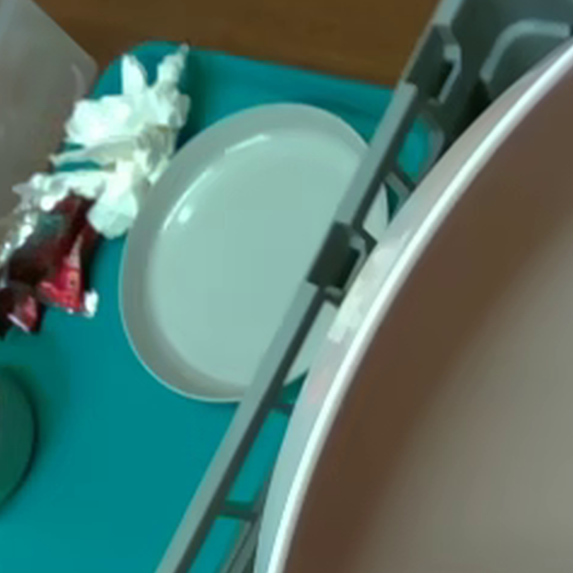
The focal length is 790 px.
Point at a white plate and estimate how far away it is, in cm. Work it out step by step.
Location: (228, 230)
Edges: (154, 374), (292, 105)
Size in the image = √((292 − 154)² + (374 − 105)²) = 302 px
Physical size ≈ 18.2 cm
Depth = focal length × physical size / size in the image = 790 × 18.2 / 302 = 47.6 cm
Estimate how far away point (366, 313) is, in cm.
8.6
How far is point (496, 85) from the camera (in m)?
0.358
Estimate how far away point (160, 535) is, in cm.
46.7
